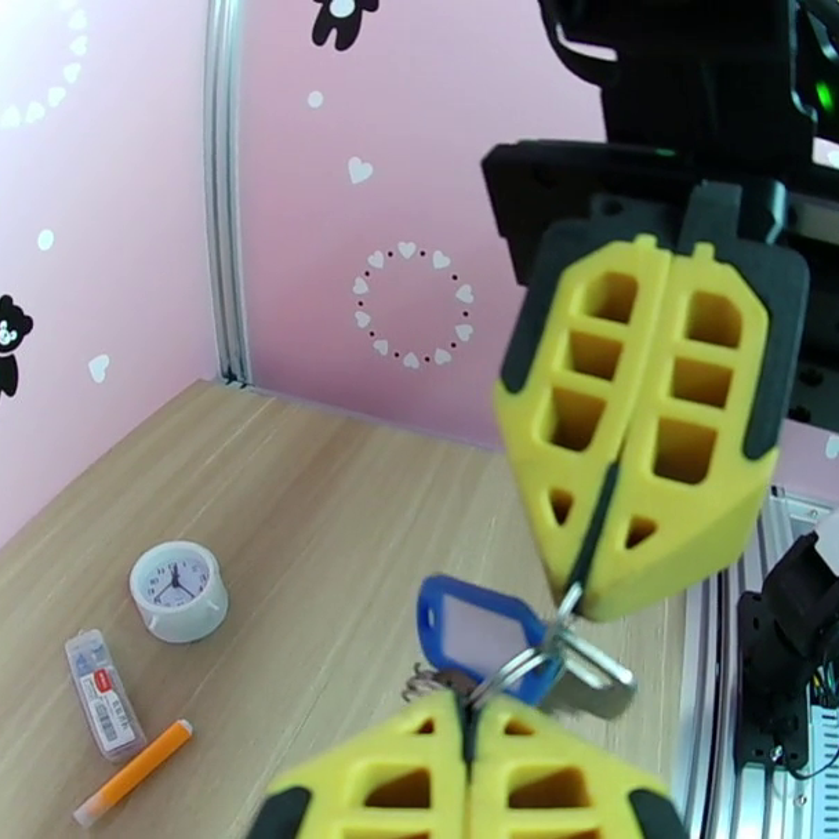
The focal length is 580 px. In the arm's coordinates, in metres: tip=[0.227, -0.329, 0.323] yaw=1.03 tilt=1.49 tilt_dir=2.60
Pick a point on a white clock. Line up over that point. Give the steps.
White clock: pixel (178, 592)
Where the gripper would land: below the image
Error right in the image ~ -0.235 m
Error up in the image ~ 0.248 m
Image right, in the arm's axes = (cos(yaw), sin(yaw)) = (cos(1.03), sin(1.03)) = (0.515, 0.857)
Image up, in the arm's axes = (-sin(yaw), cos(yaw)) = (-0.857, 0.515)
Move = error right * image right + error up * image up = -0.235 * (0.515, 0.857) + 0.248 * (-0.857, 0.515) = (-0.334, -0.074) m
Goal = tip + move = (0.227, -0.329) + (-0.334, -0.074) = (-0.107, -0.403) m
Distance to move = sqrt((-0.334)**2 + (-0.074)**2) = 0.342 m
Already lined up (within 0.02 m)? 0.342 >= 0.02, so no
